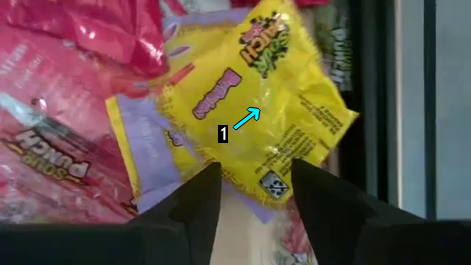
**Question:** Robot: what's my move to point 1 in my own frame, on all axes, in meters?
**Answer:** left 0.001; up 0.030; back 0.001

